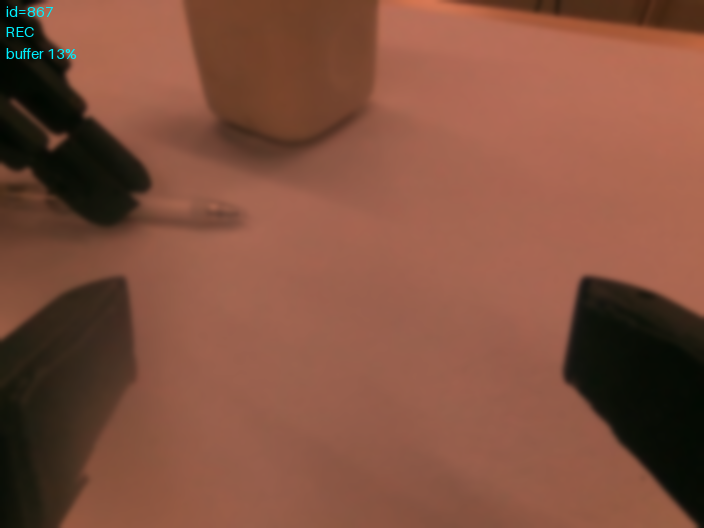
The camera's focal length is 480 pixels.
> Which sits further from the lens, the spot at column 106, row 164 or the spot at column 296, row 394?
spot at column 106, row 164
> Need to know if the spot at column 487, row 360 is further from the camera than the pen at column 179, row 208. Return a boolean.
false
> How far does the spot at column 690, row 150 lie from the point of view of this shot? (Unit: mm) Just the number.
246
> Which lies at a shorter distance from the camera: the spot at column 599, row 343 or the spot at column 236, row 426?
spot at column 599, row 343
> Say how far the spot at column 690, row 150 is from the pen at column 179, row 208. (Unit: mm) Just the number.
244
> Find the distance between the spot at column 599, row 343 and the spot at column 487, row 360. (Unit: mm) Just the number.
80
